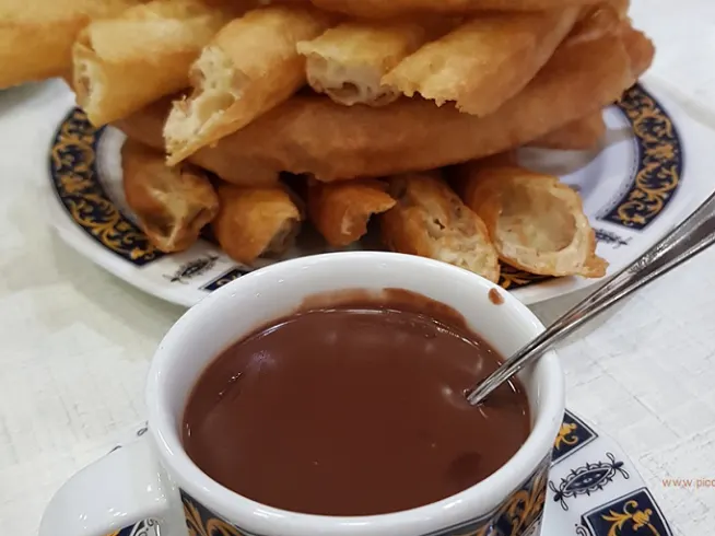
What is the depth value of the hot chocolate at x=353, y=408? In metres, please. Roughly 0.240m.
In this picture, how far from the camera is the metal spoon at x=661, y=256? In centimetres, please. It's about 26.9cm away.
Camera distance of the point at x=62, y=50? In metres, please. It's about 0.394m away.
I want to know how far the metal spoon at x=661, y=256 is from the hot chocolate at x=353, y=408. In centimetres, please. 7.8cm
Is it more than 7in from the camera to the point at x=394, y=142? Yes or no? Yes
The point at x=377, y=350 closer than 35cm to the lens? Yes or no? Yes
